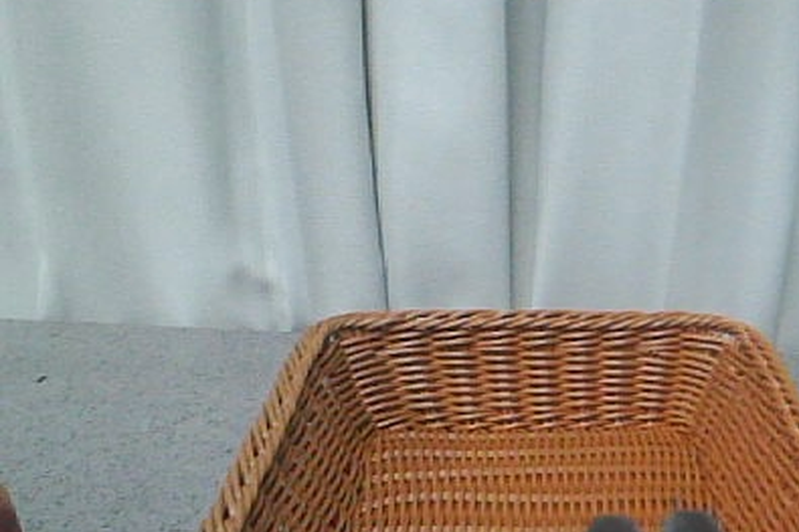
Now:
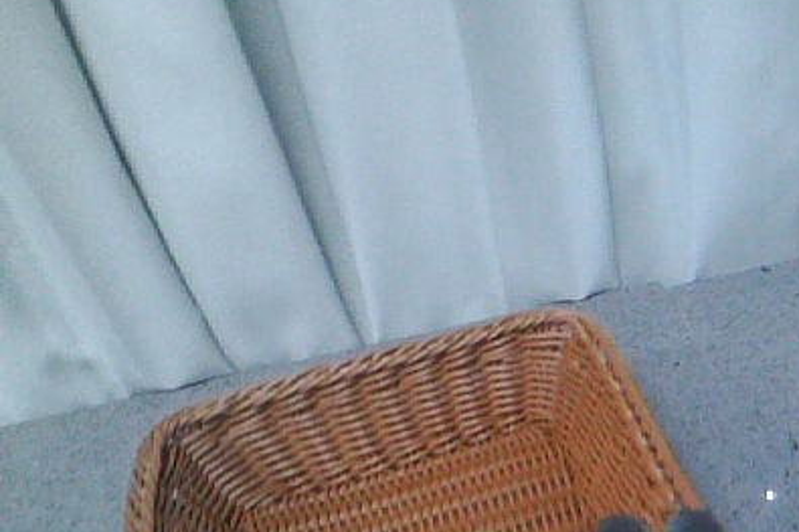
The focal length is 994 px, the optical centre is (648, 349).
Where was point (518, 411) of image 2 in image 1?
[659, 409]
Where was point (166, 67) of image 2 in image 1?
[432, 18]
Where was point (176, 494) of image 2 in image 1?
[325, 382]
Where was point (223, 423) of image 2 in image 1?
[383, 337]
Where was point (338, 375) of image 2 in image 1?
[501, 322]
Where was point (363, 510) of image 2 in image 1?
[490, 454]
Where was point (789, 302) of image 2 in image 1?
out of view
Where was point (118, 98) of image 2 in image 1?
[381, 38]
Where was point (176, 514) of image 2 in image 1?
[320, 397]
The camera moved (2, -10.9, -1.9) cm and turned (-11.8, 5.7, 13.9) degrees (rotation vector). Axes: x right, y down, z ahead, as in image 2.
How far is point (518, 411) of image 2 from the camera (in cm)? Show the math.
In image 1: (659, 409)
Lens distortion: small
Without the rotation = (659, 409) rotated by (11.8, -5.7, -13.9) degrees = (549, 213)
Parallax in y = 213 - 411 = -198 px
Pixels from centre = 213 - 349 = -136 px
Depth = (focal length * move down - pixels from centre * move ahead) / parallax = (994 * (-10.9) - (-136) * (-1.9)) / (-198) = (-10834.6 - 258.4) / (-198) = -11093 / (-198) = 56.0 cm
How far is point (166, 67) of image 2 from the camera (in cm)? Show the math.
In image 1: (432, 18)
Lens distortion: small
Without the rotation = (432, 18) rotated by (11.8, -5.7, -13.9) degrees = (191, -158)
Parallax in y = -158 - 67 = -225 px
Pixels from centre = -158 - 349 = -507 px
Depth = (focal length * move down - pixels from centre * move ahead) / parallax = (994 * (-10.9) - (-507) * (-1.9)) / (-225) = (-10834.6 - 963.3) / (-225) = -11797.9 / (-225) = 52.4 cm
